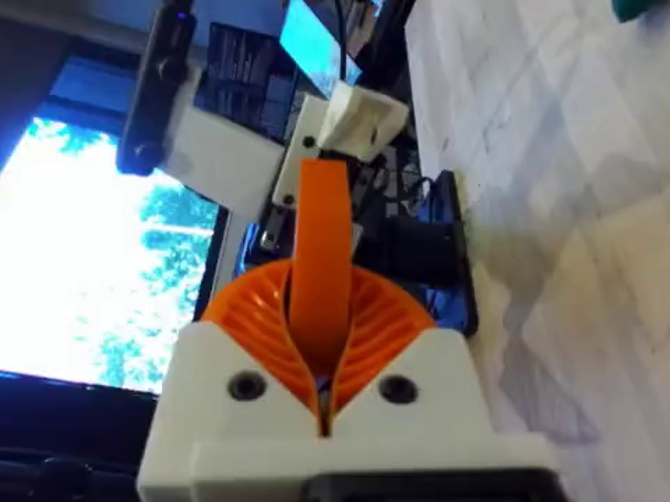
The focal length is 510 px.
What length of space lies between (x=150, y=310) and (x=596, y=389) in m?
2.828

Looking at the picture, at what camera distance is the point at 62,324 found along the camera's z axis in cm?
264.4

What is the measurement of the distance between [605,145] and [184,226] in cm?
299.1

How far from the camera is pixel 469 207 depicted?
1.686 ft

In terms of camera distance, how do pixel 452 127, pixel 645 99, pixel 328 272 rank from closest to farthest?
pixel 328 272, pixel 645 99, pixel 452 127

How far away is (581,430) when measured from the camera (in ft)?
1.021

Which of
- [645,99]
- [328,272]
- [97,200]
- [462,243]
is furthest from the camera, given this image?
[97,200]

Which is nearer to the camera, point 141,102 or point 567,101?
point 141,102

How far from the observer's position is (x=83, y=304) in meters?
2.723

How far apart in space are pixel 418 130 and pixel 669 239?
0.478 metres

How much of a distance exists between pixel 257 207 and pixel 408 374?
252 millimetres

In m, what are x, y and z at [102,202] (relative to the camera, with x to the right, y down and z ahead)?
(-1.387, -0.287, 2.970)

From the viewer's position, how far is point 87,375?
2.604 m

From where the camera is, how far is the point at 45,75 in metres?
3.104

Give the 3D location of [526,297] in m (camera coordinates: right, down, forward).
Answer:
(0.143, 0.035, 0.391)

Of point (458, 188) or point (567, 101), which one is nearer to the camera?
point (567, 101)

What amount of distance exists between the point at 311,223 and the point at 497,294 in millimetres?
317

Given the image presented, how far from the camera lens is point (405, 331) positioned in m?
0.136

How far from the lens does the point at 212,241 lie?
312.3cm

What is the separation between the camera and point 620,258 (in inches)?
12.18

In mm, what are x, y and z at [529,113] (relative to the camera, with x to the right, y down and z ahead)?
(164, -117, 441)

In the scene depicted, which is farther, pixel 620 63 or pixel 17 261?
pixel 17 261

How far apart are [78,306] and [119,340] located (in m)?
0.291
